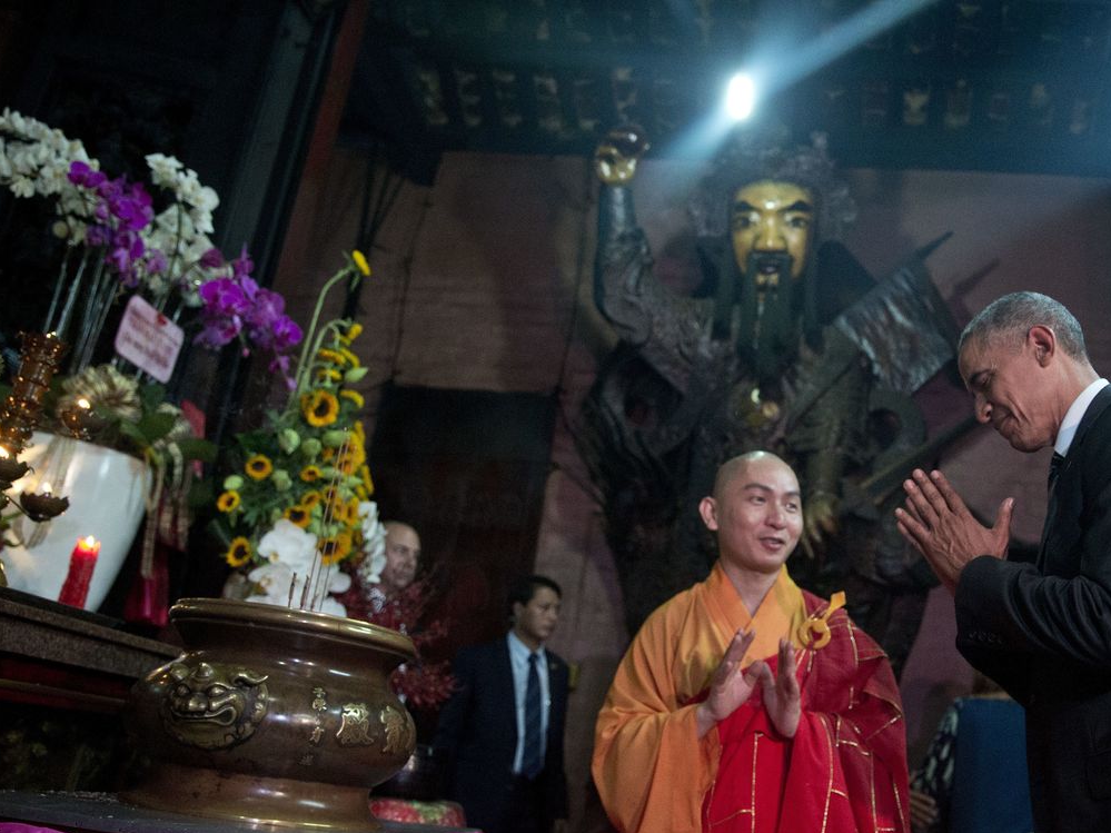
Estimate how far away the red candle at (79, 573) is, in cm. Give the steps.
Edge pixels: (89, 536), (70, 607)
True span ≈ 14.4 cm
Span in pixels = √((89 - 70)² + (607 - 536)²) = 73 px
Focal length ≈ 960 px
Distance from the camera = focal length · true span / span in pixels = 960 · 14.4 / 73 = 189.4 cm
